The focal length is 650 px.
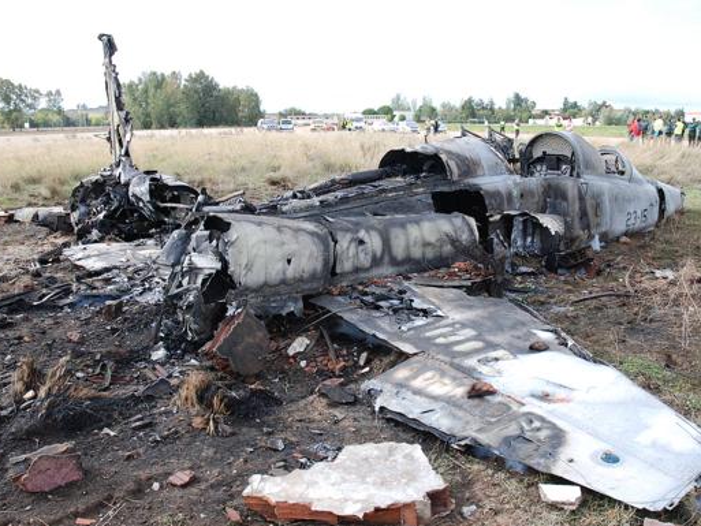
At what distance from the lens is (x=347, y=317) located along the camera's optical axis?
243 inches

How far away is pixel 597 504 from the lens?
12.4 ft

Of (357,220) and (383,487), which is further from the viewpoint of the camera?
(357,220)

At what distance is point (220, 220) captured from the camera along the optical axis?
6178mm

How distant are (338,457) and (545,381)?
1.68 metres

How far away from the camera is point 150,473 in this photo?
433 centimetres

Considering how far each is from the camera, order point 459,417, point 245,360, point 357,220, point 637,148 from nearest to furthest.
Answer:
1. point 459,417
2. point 245,360
3. point 357,220
4. point 637,148

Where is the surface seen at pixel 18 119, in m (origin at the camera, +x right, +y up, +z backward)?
(-39.95, 17.27, -79.44)

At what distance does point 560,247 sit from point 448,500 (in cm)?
624

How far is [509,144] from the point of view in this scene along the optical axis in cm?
1019

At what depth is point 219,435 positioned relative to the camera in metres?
4.83

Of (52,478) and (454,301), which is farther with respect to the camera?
(454,301)

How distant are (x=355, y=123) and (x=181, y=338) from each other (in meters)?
57.1

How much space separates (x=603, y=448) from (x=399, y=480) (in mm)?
1272

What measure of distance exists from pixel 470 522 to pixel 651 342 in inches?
154

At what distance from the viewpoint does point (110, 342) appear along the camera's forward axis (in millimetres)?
6620

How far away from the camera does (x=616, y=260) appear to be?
10223 millimetres

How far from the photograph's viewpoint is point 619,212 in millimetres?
10570

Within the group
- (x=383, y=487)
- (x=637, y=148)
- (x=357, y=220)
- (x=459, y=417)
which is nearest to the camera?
(x=383, y=487)

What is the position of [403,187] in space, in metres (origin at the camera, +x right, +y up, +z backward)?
(0.69, 0.98, -8.49)

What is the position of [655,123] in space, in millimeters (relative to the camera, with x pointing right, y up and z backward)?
(15119, 6915, -32110)

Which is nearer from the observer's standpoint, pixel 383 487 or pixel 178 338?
pixel 383 487

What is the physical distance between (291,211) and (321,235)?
95 centimetres
